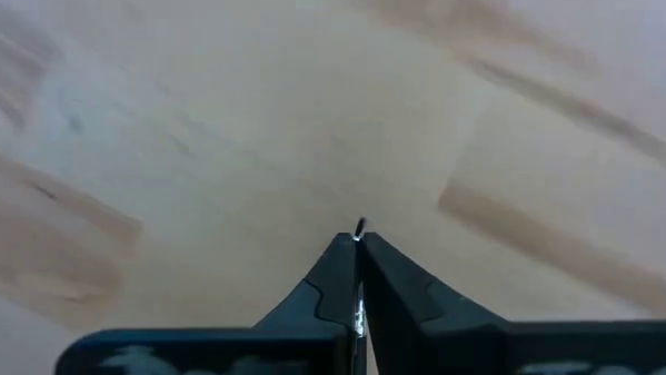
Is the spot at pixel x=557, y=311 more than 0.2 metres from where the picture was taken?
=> No.
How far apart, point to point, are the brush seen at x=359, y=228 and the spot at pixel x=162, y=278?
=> 0.065 metres.
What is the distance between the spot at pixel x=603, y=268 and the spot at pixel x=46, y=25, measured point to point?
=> 0.187 metres.
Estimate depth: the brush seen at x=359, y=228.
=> 0.112 metres.
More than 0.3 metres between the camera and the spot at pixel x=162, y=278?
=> No.
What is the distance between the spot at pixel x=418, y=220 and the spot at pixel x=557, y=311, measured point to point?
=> 0.052 metres.
